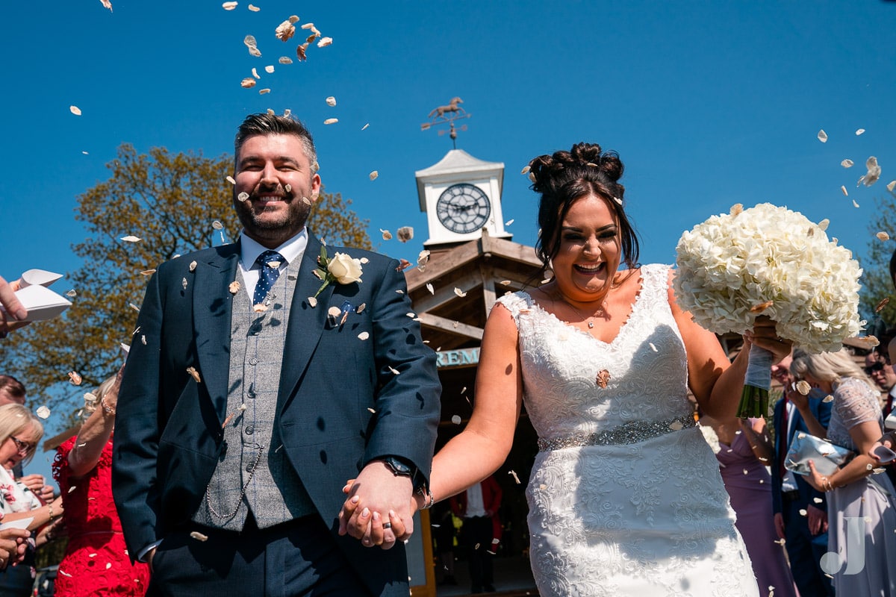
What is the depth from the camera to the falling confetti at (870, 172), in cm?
316.2
